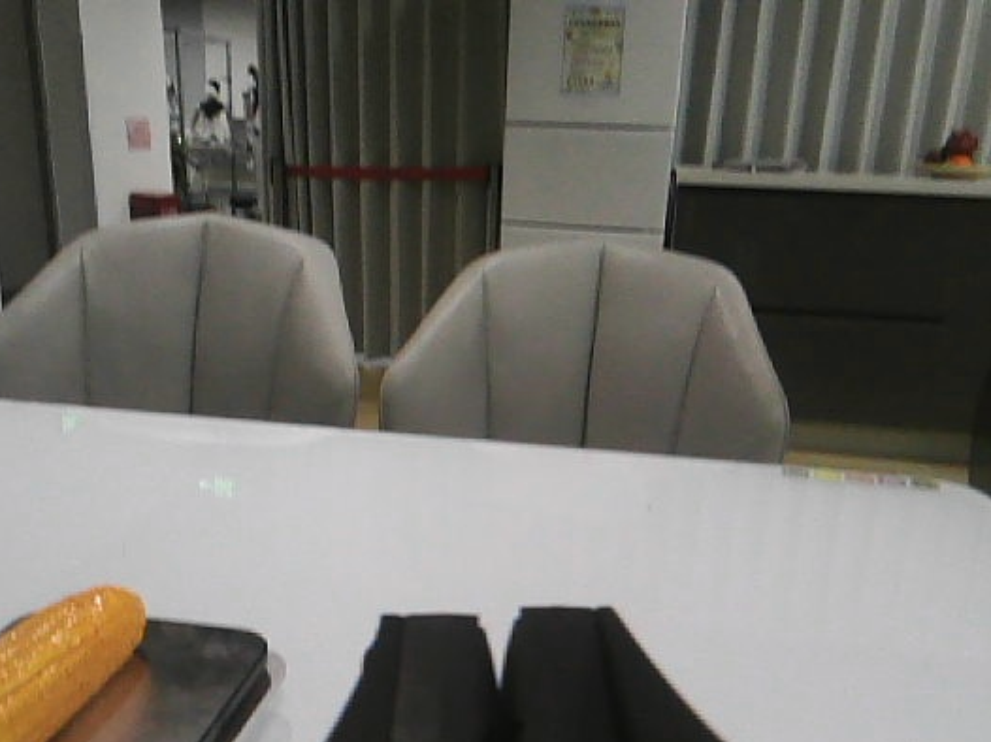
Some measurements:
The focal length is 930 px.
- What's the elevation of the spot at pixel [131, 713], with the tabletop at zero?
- Its height is 3.9 centimetres.
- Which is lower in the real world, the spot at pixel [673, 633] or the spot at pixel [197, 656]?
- The spot at pixel [673, 633] is lower.
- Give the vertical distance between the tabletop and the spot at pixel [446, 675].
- Its height is 22.8 centimetres.
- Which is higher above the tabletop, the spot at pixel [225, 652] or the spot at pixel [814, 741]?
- The spot at pixel [225, 652] is higher.
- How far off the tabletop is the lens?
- It's 28.7 centimetres up.
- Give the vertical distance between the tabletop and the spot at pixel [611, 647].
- It's 22.9 centimetres up.
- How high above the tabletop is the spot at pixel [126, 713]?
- It's 3.9 centimetres up.
